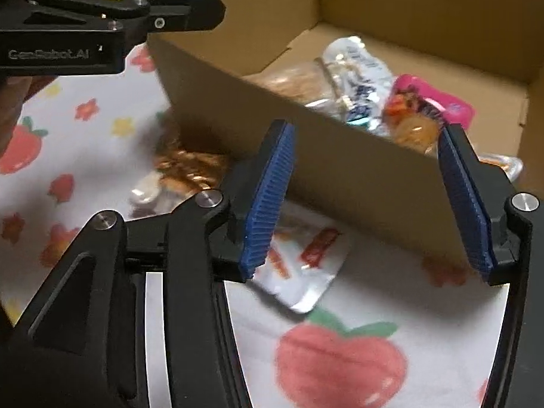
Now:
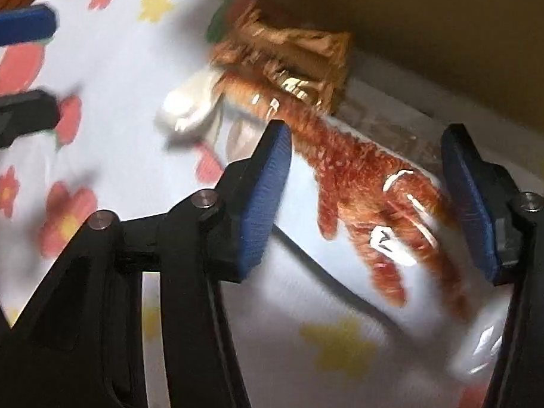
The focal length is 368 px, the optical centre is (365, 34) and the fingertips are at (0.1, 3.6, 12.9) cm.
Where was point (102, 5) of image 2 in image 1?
[84, 118]
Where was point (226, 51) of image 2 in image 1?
[164, 162]
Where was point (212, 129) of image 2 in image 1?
[158, 204]
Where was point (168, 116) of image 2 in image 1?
[136, 196]
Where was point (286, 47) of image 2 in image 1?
[194, 161]
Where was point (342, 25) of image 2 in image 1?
[226, 152]
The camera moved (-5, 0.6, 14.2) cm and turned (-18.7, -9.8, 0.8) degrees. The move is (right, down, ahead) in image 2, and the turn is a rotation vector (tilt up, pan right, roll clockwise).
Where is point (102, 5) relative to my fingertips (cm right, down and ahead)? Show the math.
Match in image 1: (84, 118)
Lens distortion: too large to triangulate
Depth by eye ≈ 21.4 cm
Right of the camera ≈ -18.9 cm
Down from the camera ≈ -2.0 cm
Offset = (right, down, depth) - fingertips = (-18.9, -2.0, 21.4) - (0.1, 3.6, 12.9) = (-19.0, -5.6, 8.5) cm
Between the fingers? no
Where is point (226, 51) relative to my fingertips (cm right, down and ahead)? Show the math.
Match in image 1: (164, 162)
Lens distortion: too large to triangulate
Depth by eye ≈ 15.2 cm
Right of the camera ≈ -6.1 cm
Down from the camera ≈ 0.8 cm
Offset = (right, down, depth) - fingertips = (-6.1, 0.8, 15.2) - (0.1, 3.6, 12.9) = (-6.2, -2.8, 2.3) cm
Between the fingers? no
